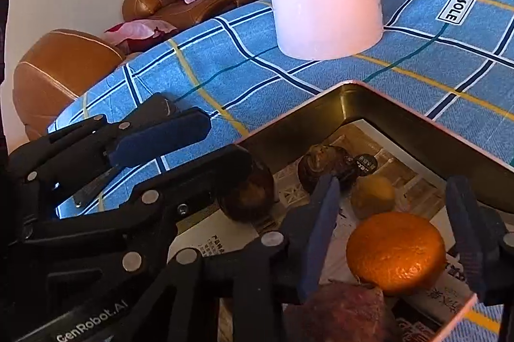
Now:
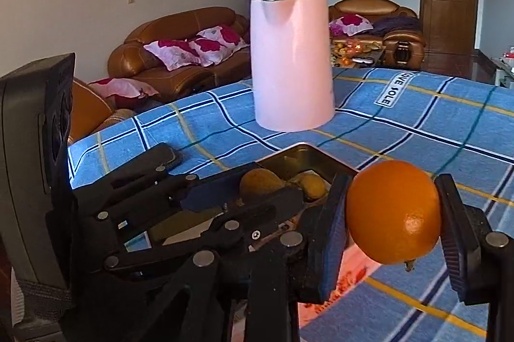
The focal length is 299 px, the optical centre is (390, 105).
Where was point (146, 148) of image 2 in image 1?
[138, 104]
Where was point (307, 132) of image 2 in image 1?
[350, 60]
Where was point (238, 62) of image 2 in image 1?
out of view
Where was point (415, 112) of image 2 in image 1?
[493, 33]
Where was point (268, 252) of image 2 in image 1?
on the gripper
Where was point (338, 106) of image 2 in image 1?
[387, 23]
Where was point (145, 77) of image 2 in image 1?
[162, 14]
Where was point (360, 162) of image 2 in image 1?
[431, 106]
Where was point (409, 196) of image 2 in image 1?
moved
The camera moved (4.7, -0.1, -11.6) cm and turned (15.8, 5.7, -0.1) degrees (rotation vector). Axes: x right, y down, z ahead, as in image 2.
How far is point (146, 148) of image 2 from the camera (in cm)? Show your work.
In image 1: (138, 104)
Lens distortion: too large to triangulate
Depth ≈ 33.4 cm
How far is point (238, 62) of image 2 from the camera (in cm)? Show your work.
In image 1: out of view, so can't triangulate
Depth ≈ 234.0 cm
